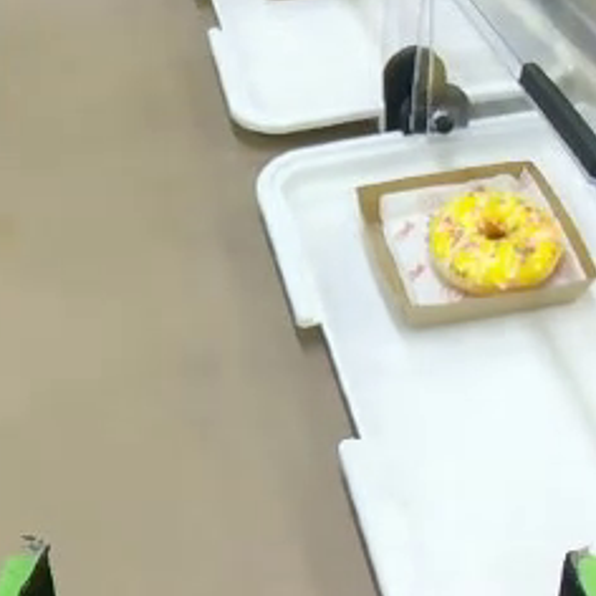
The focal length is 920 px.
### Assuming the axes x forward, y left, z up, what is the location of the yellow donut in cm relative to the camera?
(61.9, -16.0, 4.9)

